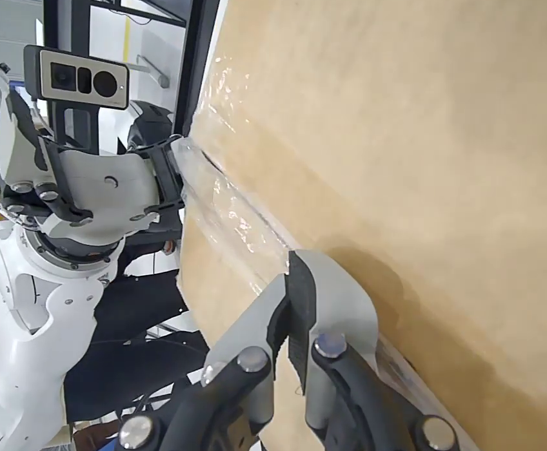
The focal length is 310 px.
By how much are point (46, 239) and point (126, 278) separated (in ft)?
2.182

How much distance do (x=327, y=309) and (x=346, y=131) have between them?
61 mm

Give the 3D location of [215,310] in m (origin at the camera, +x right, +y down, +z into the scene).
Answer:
(-0.039, 0.057, 0.201)

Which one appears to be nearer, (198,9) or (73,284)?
(73,284)

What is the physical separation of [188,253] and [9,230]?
17.4 centimetres

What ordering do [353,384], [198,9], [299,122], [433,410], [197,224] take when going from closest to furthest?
[353,384] < [433,410] < [299,122] < [197,224] < [198,9]

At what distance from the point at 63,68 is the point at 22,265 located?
15.9 cm

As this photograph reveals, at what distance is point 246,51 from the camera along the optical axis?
0.146m

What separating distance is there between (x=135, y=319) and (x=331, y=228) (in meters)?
0.797

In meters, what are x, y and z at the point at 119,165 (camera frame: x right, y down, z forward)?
(-0.102, -0.037, 0.216)

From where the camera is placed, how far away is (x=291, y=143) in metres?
0.130

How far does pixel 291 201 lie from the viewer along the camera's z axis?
13.4cm

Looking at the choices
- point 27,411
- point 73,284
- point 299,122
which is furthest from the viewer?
point 27,411

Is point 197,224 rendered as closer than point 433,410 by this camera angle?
No

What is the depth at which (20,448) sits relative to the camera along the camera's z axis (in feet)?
1.272

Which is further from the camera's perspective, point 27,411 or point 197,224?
point 27,411

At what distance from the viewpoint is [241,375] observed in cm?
7.5

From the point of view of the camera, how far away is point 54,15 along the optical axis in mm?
700

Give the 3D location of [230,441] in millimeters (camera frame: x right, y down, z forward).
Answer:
(-10, 50, 67)

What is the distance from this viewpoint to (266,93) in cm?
14.0

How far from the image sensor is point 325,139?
116mm

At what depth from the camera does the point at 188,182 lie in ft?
0.694
